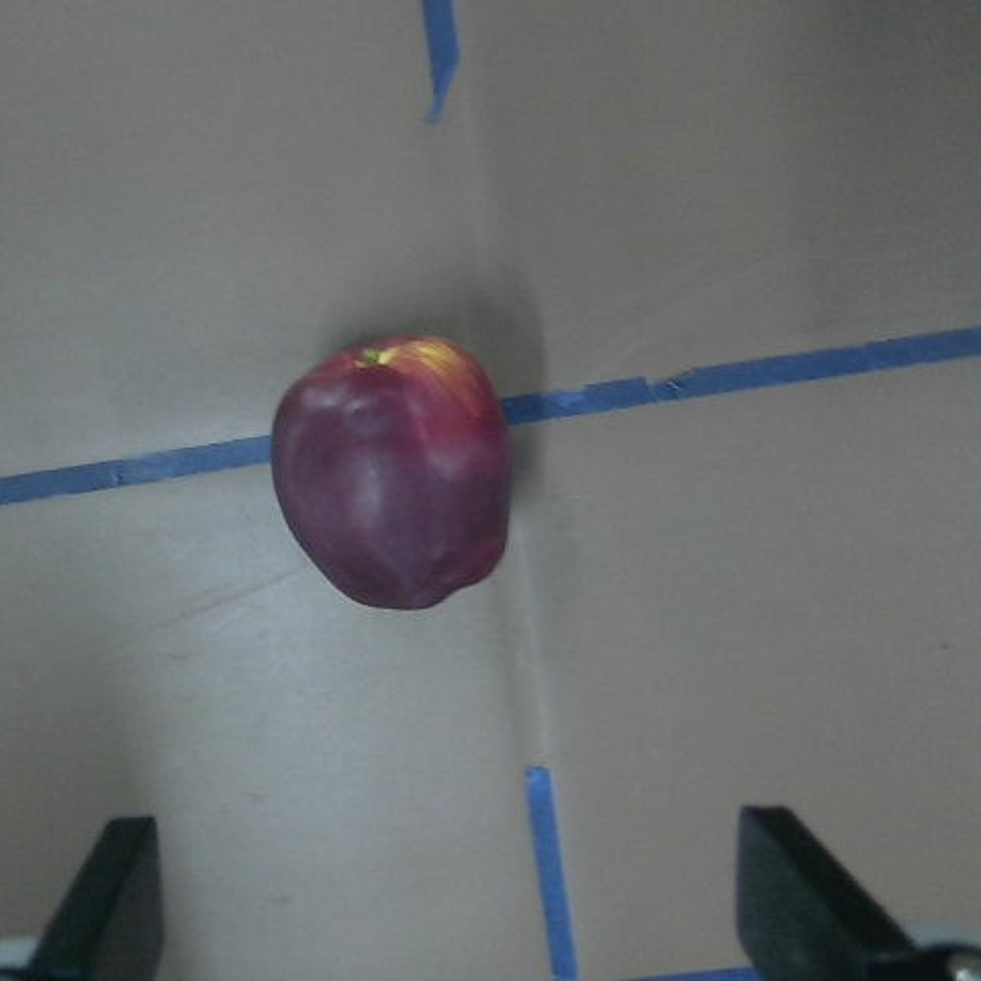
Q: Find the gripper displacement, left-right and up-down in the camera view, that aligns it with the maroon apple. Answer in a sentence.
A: For the TCP to aim directly at the maroon apple, the required in-plane correction is 6 millimeters to the left and 51 millimeters up.
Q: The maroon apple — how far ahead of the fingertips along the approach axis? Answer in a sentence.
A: Counting only the direction the gripper points, the maroon apple is ahead of the jaw tips by 121 millimeters.
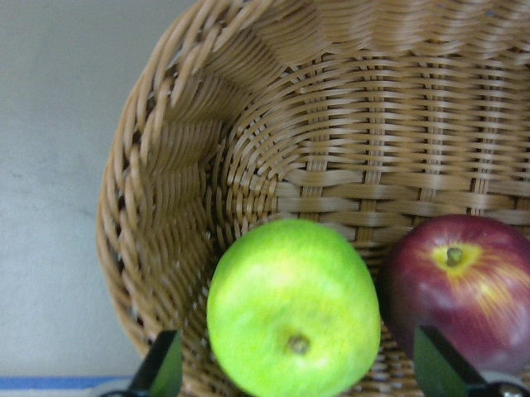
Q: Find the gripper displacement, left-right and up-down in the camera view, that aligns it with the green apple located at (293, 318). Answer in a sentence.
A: For the TCP to aim directly at the green apple located at (293, 318), the required in-plane correction is 1 millimeter to the left and 8 millimeters up.
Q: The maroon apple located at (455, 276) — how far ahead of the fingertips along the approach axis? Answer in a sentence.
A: Counting only the direction the gripper points, the maroon apple located at (455, 276) is ahead of the jaw tips by 14 millimeters.
